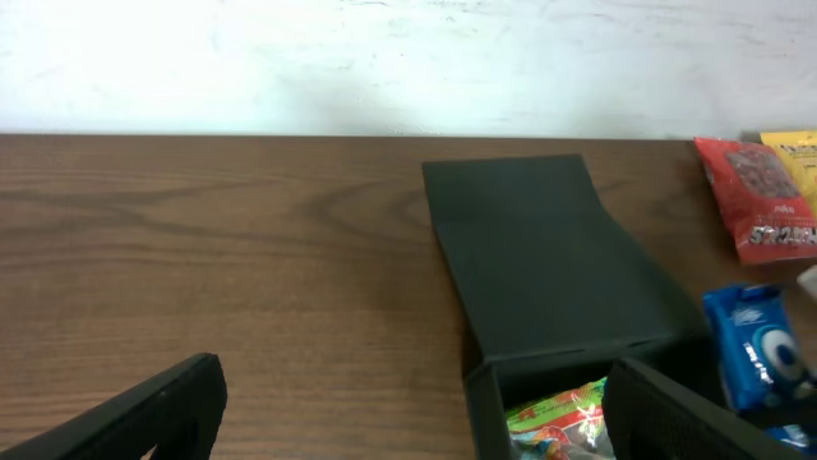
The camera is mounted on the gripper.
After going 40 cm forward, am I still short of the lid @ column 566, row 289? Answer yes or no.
no

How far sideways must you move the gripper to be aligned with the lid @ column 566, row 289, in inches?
Roughly 5.3 in to the right for the lid @ column 566, row 289.

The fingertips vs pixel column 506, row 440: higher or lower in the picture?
The fingertips are higher in the picture.

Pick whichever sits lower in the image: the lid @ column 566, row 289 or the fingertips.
In the image, the fingertips appear lower than the lid @ column 566, row 289.

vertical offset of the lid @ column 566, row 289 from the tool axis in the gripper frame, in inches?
The TCP, moving up or down in the gripper's frame to center on the lid @ column 566, row 289, needs to go 5.2 in down.

